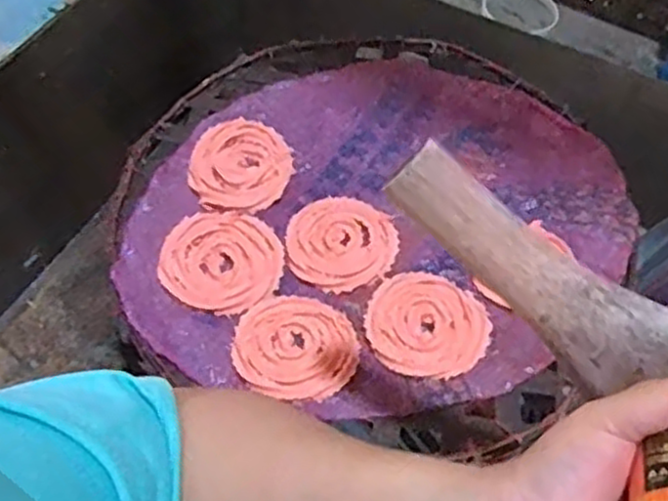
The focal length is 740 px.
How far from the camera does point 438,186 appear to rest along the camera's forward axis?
29.5cm

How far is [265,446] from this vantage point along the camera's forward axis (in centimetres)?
33.3

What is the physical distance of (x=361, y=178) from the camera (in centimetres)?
59.2

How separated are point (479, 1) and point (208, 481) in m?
0.713

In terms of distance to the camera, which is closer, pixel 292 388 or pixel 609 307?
pixel 609 307

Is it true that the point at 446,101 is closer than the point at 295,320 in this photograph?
No

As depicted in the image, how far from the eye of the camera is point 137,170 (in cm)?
58.1

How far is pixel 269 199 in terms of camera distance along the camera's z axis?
0.565m

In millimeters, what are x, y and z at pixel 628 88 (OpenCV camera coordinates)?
(298, -164, 749)

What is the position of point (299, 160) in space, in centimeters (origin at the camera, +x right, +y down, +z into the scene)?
(-2.8, -7.2, 59.1)

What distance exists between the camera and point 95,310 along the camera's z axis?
0.752 metres

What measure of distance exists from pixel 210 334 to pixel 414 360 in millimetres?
139

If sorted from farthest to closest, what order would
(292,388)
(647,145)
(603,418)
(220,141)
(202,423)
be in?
(647,145)
(220,141)
(292,388)
(202,423)
(603,418)

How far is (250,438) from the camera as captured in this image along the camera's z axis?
33.9 cm

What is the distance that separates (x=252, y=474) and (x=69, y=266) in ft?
1.686

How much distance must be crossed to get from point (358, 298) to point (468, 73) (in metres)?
0.248

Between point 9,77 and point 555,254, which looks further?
point 9,77

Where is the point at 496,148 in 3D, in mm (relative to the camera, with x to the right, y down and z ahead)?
(132, -83, 602)

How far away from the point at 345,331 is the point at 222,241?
0.379ft

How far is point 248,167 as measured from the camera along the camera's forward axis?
584 millimetres

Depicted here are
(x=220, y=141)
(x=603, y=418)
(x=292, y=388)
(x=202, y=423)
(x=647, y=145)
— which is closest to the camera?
(x=603, y=418)

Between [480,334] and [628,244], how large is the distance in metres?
0.137

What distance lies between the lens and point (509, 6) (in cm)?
87.6
